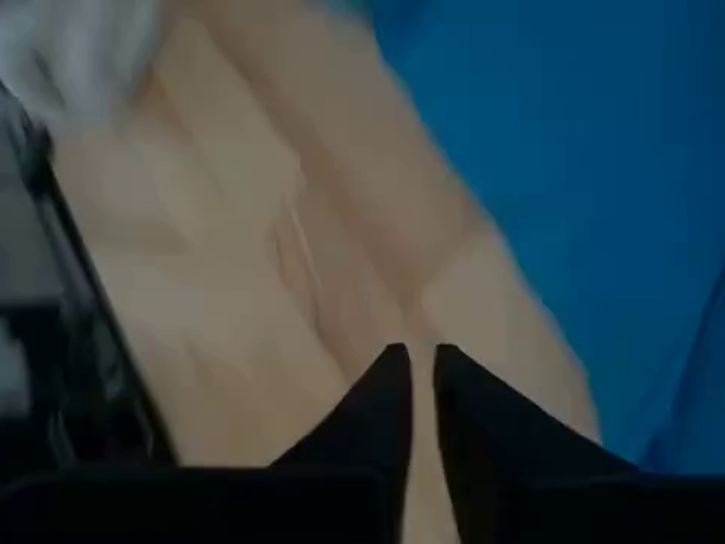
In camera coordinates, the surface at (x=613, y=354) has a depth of 14.0 centimeters.
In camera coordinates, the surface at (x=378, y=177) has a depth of 19.1 centimeters.
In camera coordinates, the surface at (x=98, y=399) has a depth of 30.1 centimeters.
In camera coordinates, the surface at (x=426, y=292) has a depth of 18.0 centimeters.
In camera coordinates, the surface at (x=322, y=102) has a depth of 20.8 centimeters.
